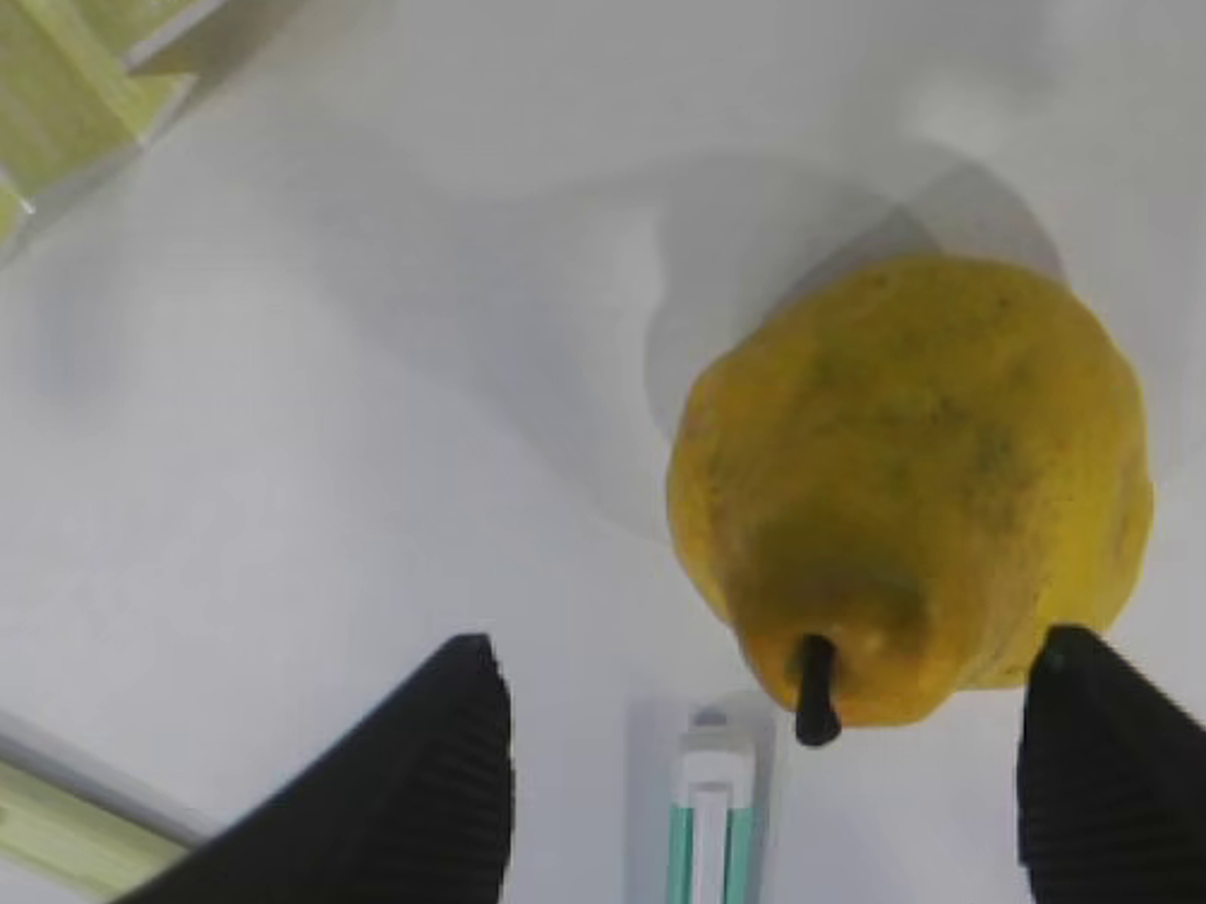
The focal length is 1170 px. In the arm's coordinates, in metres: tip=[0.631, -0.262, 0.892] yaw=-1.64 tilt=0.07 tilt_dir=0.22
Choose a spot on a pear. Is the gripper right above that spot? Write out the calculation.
Pear: at (914, 495)
Going straight down, the gripper lands at: (757, 575)
Offset right in the picture ~ 0.020 m
Offset up in the picture ~ 0.005 m
Picture right, in the arm's axes = (cos(yaw), sin(yaw)) = (cos(-1.64), sin(-1.64)) = (-0.069, -0.998)
Picture up, in the arm's axes = (-sin(yaw), cos(yaw)) = (0.998, -0.069)
Move = offset right * picture right + offset up * picture up = 0.020 * (-0.069, -0.998) + 0.005 * (0.998, -0.069) = (0.004, -0.020) m
Goal = tip + move = (0.631, -0.262) + (0.004, -0.020) = (0.635, -0.282) m
Length of the move = sqrt(0.004**2 + (-0.020)**2) = 0.02040 m
Lined up (within 0.02 m)? 0.02040 >= 0.02, so no
